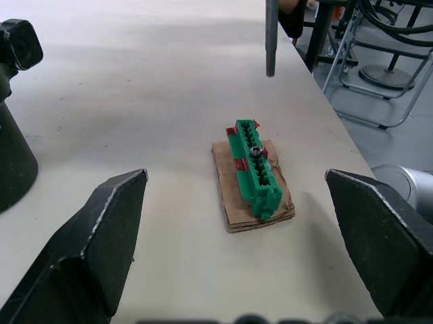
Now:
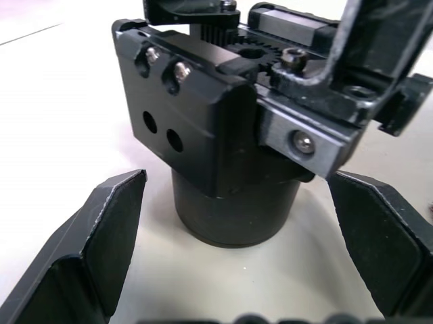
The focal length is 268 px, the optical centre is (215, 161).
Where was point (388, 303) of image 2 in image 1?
on the gripper
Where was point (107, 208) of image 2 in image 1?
on the gripper
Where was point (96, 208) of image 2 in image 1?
on the gripper
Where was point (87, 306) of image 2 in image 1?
on the gripper
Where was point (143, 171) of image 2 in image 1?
on the gripper
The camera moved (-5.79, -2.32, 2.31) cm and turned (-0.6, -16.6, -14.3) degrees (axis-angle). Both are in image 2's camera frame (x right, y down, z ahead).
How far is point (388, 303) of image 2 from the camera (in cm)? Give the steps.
Match in image 1: it moves with the camera, so can't triangulate
Depth by eye ≈ 6.5 cm
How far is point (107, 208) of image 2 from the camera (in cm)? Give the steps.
Match in image 1: it moves with the camera, so can't triangulate
Depth by eye ≈ 6.7 cm
